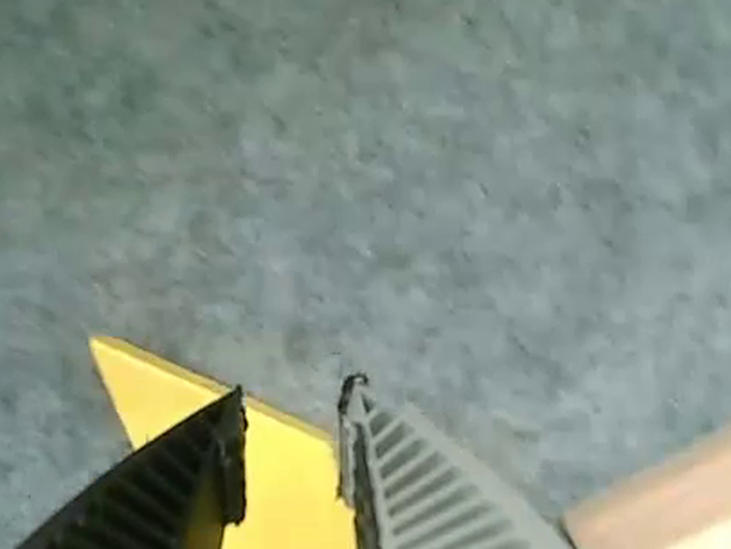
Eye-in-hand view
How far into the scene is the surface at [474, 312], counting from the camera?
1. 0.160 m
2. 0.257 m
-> 1.
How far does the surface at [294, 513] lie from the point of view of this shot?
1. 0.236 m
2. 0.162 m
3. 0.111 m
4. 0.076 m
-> 2.
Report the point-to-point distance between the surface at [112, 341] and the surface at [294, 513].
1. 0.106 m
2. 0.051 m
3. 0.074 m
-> 2.
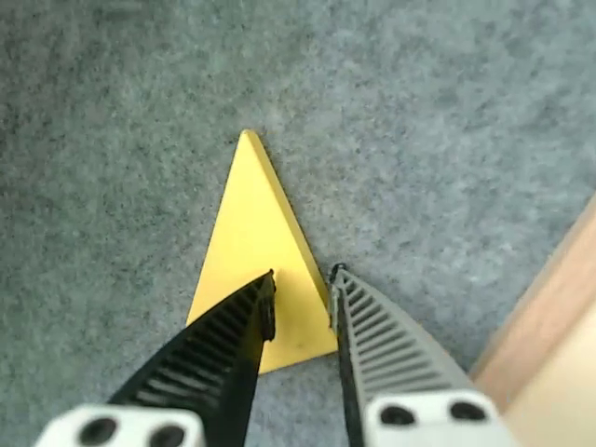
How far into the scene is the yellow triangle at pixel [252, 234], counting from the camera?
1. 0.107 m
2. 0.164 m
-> 1.
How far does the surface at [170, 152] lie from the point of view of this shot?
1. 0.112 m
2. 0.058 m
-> 1.
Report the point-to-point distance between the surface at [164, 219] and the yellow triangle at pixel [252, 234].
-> 0.028 m.
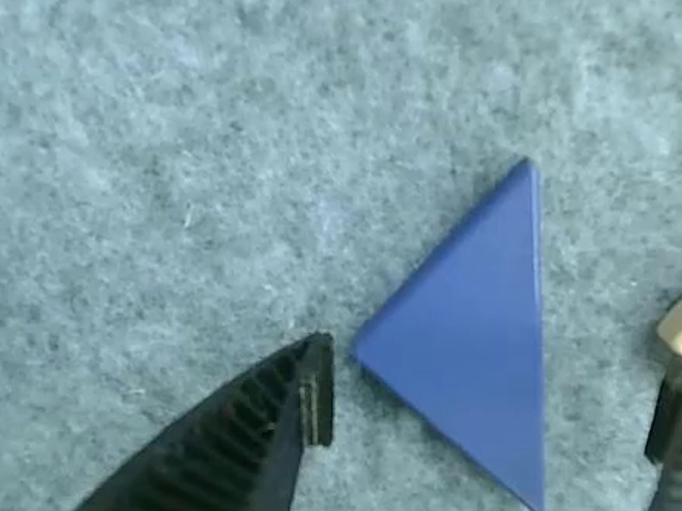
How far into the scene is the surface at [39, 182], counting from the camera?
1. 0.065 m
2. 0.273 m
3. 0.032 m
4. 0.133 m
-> 4.
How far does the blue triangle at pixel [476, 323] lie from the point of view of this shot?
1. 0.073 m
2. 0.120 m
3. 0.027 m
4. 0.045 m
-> 2.
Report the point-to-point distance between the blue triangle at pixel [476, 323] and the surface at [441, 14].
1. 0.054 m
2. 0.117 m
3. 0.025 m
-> 1.
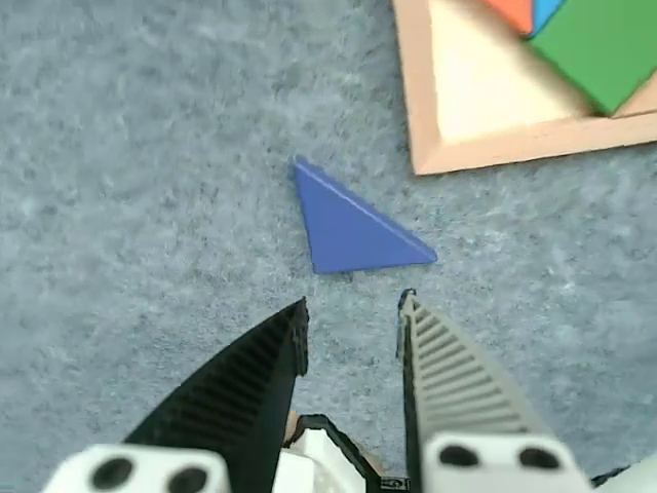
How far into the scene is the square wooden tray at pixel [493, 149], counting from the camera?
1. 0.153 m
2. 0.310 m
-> 1.
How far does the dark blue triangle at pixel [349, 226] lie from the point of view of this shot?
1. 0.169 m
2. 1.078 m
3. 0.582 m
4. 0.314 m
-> 1.
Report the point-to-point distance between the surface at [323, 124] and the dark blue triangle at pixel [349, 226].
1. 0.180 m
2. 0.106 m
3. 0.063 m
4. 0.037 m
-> 4.
